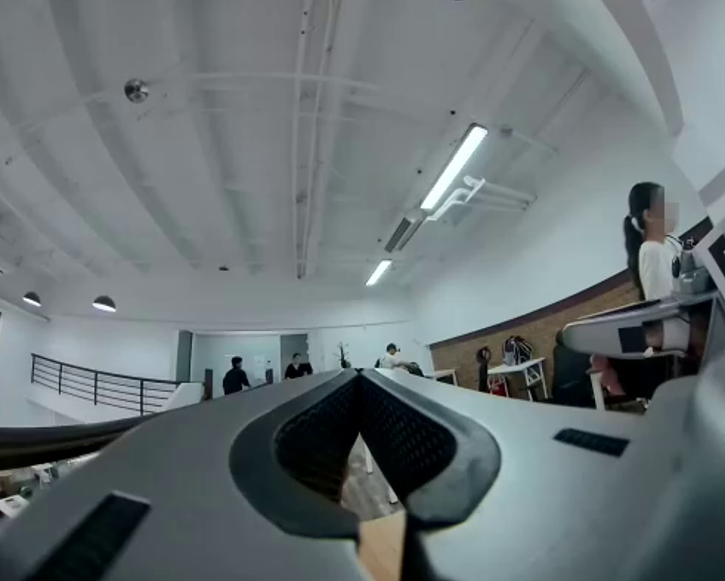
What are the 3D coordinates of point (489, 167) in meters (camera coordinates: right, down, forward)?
(1.589, -1.475, 2.270)

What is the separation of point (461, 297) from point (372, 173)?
2.749 m

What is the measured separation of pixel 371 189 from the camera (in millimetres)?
2763

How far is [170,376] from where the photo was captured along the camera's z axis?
3643 mm

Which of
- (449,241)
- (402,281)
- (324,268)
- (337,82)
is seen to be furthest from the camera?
(402,281)

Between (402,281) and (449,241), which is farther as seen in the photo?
(402,281)

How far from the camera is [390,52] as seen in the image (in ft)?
3.894

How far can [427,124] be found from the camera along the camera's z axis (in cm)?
187.3

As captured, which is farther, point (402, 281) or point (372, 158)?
point (402, 281)

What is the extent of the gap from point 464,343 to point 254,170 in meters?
4.445

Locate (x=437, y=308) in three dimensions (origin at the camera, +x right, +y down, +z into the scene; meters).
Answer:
(1.612, 0.403, 4.681)

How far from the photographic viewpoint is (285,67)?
124.1 cm

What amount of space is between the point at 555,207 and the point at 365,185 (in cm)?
241.9

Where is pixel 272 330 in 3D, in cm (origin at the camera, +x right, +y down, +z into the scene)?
(-192.9, 88.9, 463.0)

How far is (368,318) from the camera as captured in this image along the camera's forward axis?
5245 millimetres

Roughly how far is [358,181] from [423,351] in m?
4.259

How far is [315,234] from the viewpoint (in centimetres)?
335.6

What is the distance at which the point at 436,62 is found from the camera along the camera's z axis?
4.146ft

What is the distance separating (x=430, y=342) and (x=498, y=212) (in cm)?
319.2

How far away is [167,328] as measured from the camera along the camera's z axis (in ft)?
12.748

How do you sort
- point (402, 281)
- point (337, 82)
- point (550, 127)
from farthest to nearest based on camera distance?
1. point (402, 281)
2. point (550, 127)
3. point (337, 82)

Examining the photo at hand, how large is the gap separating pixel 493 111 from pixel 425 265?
363.0 cm
